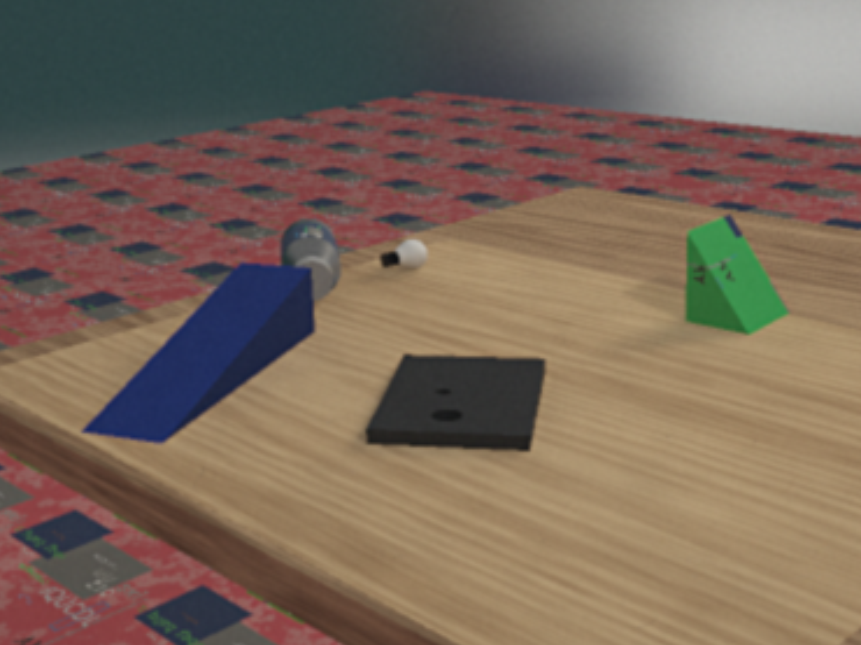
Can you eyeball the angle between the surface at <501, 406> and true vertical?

Approx. 90 deg.

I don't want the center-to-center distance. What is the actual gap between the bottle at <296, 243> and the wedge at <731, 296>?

Approx. 246 mm.

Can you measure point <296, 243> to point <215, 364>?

Approx. 193 mm.

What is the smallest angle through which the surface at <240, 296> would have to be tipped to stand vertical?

Approx. 77 deg.

